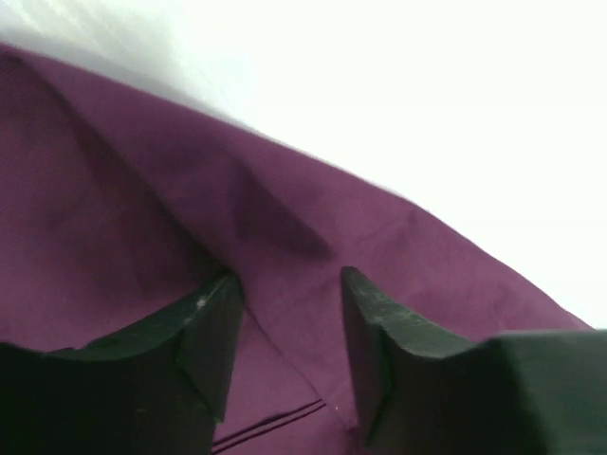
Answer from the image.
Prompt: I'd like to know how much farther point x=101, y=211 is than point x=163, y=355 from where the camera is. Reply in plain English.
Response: Around 2.3in deeper.

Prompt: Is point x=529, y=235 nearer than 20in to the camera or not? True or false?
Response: true

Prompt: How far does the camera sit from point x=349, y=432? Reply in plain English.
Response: I'd estimate 8.7in.

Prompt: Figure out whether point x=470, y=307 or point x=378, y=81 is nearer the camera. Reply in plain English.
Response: The closer one is point x=378, y=81.

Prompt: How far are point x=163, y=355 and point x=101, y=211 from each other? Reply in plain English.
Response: Around 3.1in, point to point.

